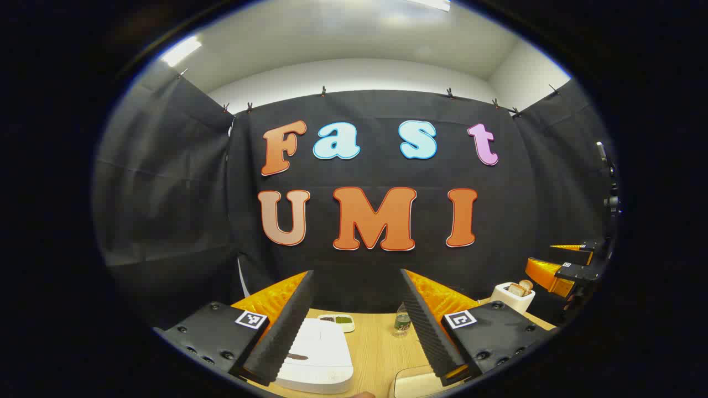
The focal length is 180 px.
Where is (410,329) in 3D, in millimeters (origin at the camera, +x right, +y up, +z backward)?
(192, -499, -430)

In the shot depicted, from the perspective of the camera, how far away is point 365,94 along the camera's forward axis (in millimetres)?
826

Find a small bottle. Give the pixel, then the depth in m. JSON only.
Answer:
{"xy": [402, 323], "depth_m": 0.432}

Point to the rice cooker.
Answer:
(316, 356)

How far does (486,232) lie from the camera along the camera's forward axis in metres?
0.596

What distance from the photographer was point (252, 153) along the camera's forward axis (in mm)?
938

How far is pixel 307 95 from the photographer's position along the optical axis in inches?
36.86

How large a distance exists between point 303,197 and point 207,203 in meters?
0.578

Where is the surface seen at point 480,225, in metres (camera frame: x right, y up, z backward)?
(0.541, -0.120, -0.612)

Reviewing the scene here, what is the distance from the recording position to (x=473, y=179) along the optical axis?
2.143ft

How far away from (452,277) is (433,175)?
51.7cm

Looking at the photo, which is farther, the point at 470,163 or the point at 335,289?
the point at 335,289

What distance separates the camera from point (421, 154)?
71.7 cm

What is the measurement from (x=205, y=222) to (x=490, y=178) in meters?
1.434

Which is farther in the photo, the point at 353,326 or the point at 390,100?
the point at 390,100

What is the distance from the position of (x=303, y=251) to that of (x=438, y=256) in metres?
0.625

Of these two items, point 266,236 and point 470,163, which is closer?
point 470,163

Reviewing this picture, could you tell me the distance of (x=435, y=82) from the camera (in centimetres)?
77.6

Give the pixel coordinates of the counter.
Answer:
[381, 348]

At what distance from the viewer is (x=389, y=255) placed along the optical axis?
2.333ft
